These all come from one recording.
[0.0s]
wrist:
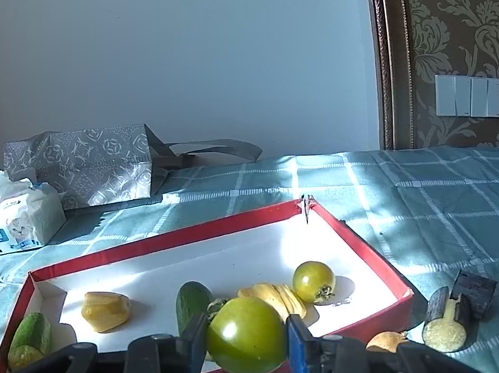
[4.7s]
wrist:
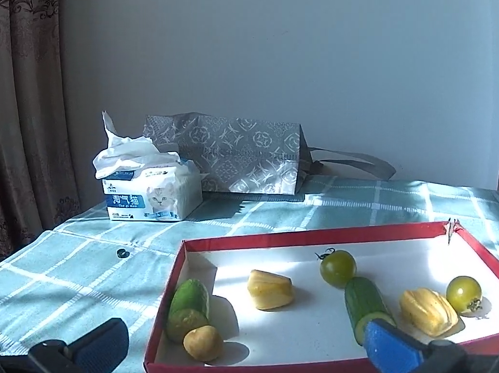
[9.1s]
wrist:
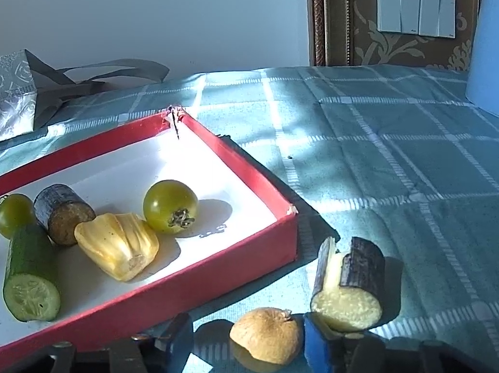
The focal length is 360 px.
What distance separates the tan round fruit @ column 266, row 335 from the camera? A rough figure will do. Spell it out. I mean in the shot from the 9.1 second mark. fourteen centimetres
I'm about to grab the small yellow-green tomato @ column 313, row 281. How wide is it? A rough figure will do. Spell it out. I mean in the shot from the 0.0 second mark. four centimetres
